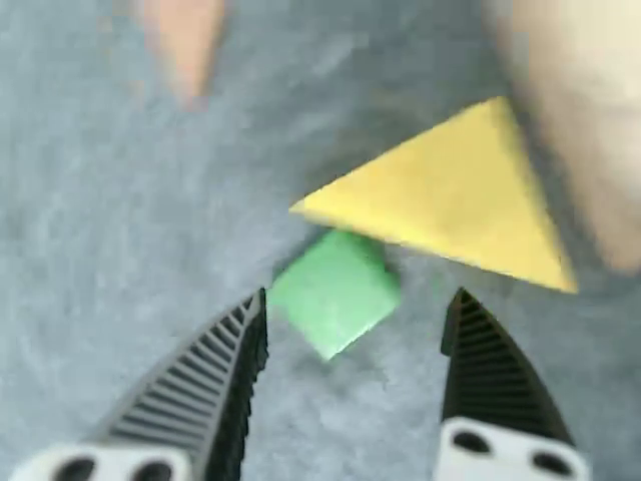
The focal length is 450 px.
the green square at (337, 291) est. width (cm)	4.1
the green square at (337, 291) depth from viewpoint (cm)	15.3
